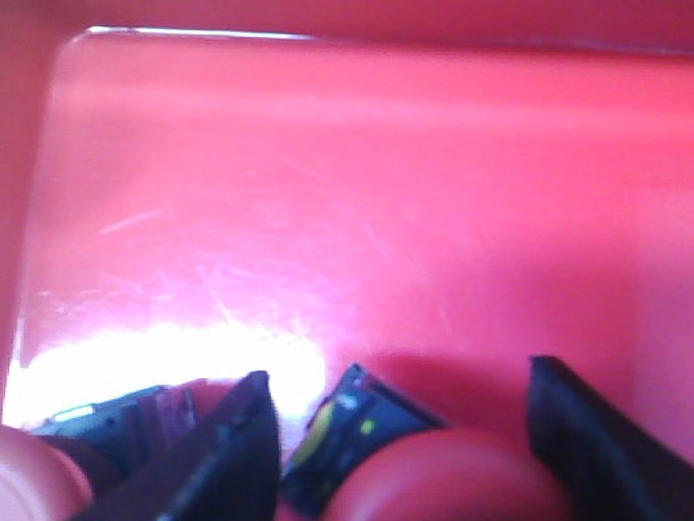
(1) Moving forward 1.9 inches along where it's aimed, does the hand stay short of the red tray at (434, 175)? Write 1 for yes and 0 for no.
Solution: 1
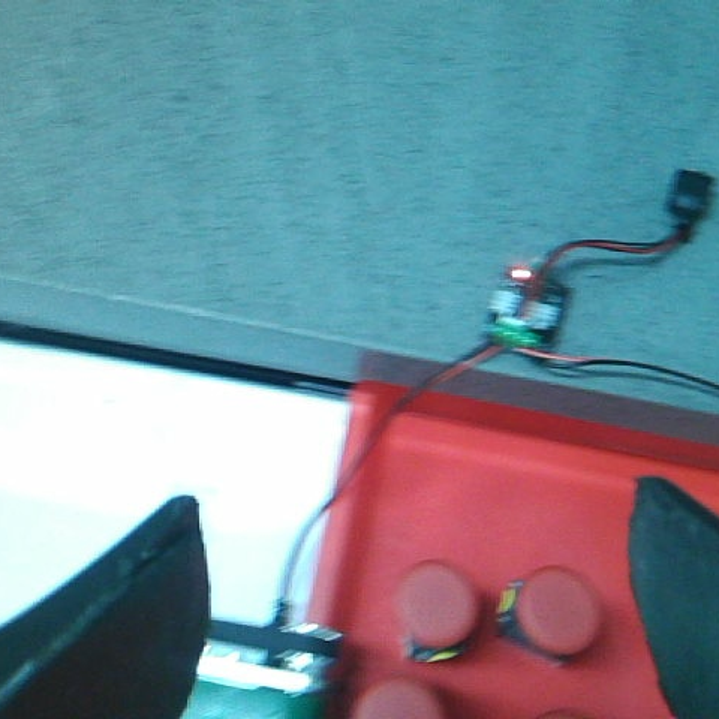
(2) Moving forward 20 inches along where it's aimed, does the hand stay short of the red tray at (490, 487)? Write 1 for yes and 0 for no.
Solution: 0
